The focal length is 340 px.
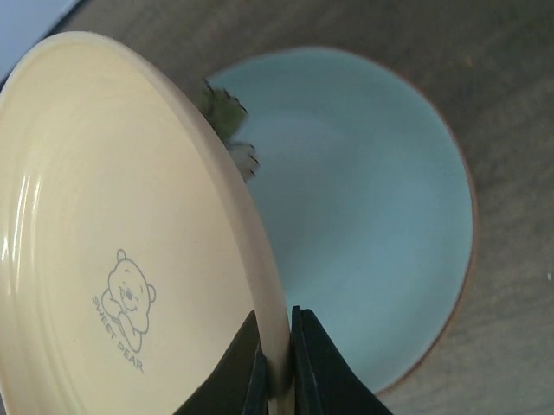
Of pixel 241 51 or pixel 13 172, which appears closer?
pixel 13 172

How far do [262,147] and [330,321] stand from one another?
0.116 m

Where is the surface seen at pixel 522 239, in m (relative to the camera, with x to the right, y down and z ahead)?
(0.126, 0.017, 0.170)

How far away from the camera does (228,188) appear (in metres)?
0.080

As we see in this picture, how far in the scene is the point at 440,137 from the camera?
178 mm

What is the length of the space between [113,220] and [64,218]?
1.55 inches

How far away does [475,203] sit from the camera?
6.99 inches

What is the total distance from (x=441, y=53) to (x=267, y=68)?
0.102 metres

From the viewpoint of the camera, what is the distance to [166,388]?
13.6 cm

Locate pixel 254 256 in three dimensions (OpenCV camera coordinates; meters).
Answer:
(-0.005, 0.011, 0.077)

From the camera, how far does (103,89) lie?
12.9 cm

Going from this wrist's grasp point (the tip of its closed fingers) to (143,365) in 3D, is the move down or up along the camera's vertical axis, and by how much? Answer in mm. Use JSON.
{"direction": "down", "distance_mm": 33}

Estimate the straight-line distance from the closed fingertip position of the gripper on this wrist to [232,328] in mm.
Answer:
24

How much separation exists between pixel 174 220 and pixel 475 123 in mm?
164

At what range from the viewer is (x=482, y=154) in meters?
0.179

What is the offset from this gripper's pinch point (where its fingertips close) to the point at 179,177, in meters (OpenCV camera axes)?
(-0.036, -0.045, 0.025)

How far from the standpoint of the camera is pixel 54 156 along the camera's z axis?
161 mm

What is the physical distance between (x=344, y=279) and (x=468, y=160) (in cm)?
9.4

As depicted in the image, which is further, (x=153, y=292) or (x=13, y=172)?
(x=13, y=172)

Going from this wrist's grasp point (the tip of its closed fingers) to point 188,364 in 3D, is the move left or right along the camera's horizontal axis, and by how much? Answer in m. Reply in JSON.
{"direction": "left", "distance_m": 0.035}

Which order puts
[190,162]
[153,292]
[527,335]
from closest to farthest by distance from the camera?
1. [190,162]
2. [153,292]
3. [527,335]

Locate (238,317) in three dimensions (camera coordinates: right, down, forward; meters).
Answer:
(-0.012, 0.036, 0.111)

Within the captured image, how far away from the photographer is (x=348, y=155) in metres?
0.198

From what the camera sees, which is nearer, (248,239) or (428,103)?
(248,239)

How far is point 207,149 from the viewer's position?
0.082 m

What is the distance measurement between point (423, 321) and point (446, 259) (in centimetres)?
3.5

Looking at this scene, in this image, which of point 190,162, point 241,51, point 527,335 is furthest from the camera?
point 241,51
